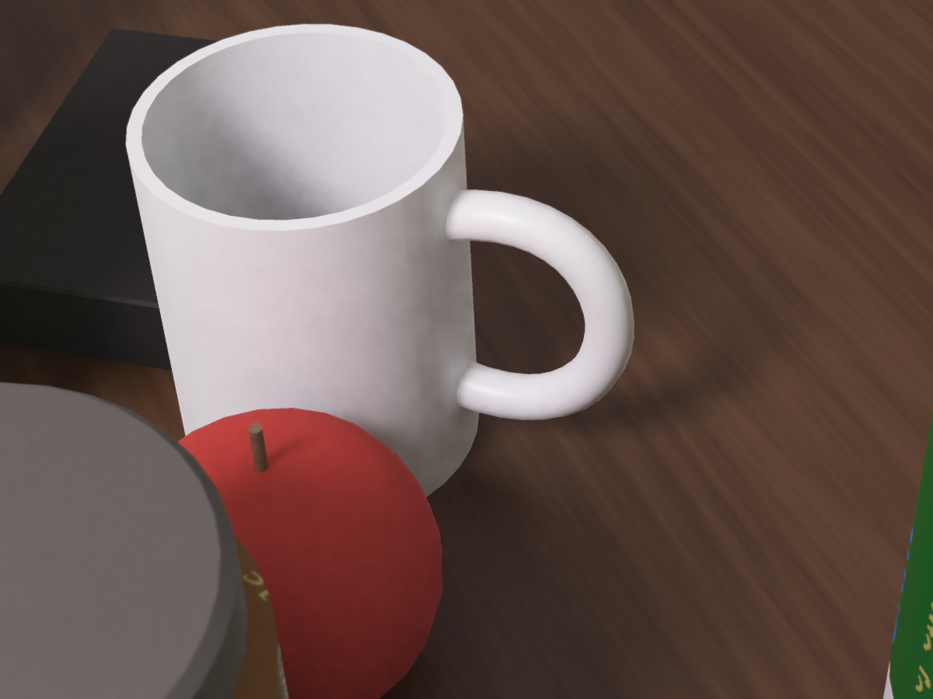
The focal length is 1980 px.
**How much further from the lens than the mug at (354, 274) is the surface at (640, 109)?**
Something like 0.148 meters.

**Estimate the distance between the camera and the surface at (120, 520).**
0.267 meters or so.

**Estimate depth: the surface at (223, 209).**
Roughly 0.432 meters from the viewpoint.

**From where this photo was taken, how far away is the surface at (142, 678)?**
About 0.248 meters.

**What distance is the surface at (693, 434) from the camera at?**
Close to 0.438 meters.

